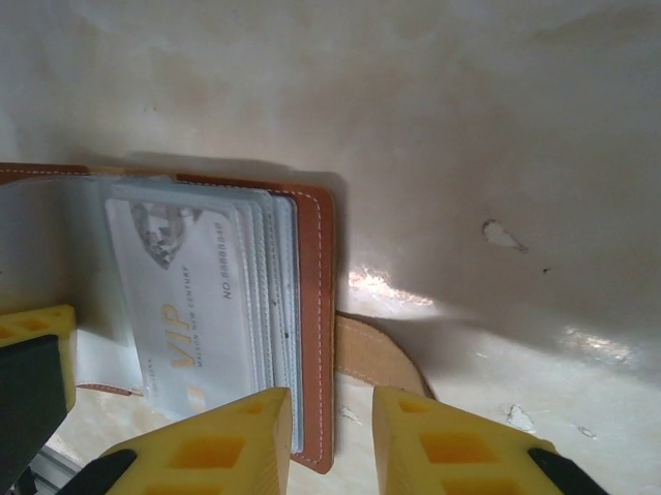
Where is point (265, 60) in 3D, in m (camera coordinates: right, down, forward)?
(-0.019, -0.054, 0.117)

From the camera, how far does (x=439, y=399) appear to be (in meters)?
0.126

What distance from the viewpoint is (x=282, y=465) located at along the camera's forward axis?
0.269ft

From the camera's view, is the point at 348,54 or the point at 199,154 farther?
the point at 199,154

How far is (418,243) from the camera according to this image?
0.373 ft

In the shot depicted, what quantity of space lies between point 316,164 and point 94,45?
94mm

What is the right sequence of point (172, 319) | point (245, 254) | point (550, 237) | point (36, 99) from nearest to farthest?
1. point (550, 237)
2. point (245, 254)
3. point (172, 319)
4. point (36, 99)

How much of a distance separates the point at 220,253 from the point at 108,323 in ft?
0.250

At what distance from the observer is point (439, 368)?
0.123m

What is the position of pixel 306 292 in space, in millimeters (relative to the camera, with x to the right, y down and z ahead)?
(-7, 14, 128)

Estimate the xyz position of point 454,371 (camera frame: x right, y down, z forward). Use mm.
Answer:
(37, 37, 121)

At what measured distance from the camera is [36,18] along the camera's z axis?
0.150 metres

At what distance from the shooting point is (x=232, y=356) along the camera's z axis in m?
0.137

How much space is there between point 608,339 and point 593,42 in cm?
6.9

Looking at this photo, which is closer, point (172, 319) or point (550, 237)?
point (550, 237)

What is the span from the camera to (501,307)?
109mm

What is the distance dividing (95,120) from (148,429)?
0.493ft

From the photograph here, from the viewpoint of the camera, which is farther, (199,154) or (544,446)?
(199,154)

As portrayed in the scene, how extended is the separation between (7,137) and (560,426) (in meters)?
0.240

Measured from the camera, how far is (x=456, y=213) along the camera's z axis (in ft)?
0.350

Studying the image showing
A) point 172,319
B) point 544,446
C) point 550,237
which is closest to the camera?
point 544,446

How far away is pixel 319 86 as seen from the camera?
0.368 feet
